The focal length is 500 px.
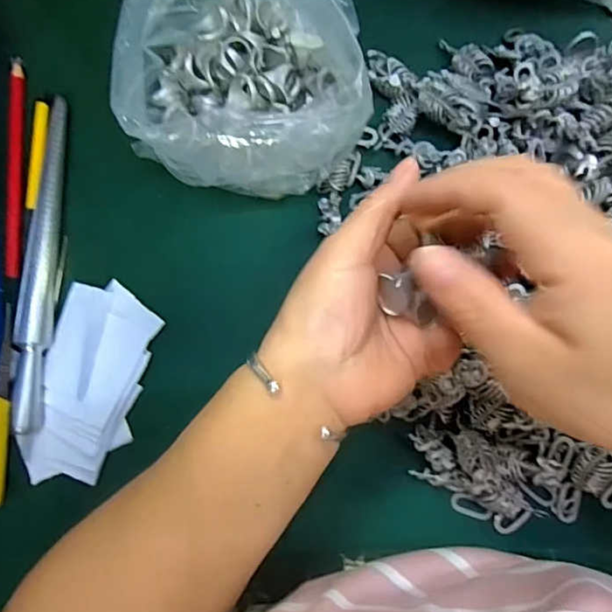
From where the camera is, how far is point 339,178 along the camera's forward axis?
33.9cm

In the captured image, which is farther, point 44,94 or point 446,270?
point 44,94

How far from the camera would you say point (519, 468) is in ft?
0.958

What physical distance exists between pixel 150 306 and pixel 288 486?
182 millimetres

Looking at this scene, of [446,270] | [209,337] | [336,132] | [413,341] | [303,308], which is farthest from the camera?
[209,337]

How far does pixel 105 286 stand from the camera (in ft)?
1.163

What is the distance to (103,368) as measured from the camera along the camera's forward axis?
1.118 feet

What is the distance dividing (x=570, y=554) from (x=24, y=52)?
515 mm

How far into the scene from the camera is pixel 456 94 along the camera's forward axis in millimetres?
332

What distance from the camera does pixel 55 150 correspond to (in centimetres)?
37.1

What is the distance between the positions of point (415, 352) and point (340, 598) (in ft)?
0.392

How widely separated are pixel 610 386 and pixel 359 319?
0.096 metres

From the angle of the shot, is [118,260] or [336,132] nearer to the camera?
[336,132]

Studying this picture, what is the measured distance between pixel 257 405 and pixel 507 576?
163 mm

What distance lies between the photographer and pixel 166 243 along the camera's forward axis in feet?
1.190

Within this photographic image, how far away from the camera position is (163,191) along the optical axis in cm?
36.7

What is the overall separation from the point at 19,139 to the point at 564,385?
1.286ft

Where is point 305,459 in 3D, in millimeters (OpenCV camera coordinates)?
(0, 69, 220)

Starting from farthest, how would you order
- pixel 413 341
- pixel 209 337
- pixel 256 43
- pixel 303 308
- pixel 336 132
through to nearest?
pixel 209 337 > pixel 256 43 > pixel 336 132 > pixel 413 341 > pixel 303 308

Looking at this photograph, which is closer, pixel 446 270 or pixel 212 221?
pixel 446 270

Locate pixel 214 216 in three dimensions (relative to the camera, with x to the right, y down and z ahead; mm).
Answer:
(-66, -63, 366)

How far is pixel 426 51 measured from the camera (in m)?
0.361

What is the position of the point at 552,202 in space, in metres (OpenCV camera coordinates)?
(0.085, -0.035, 0.176)
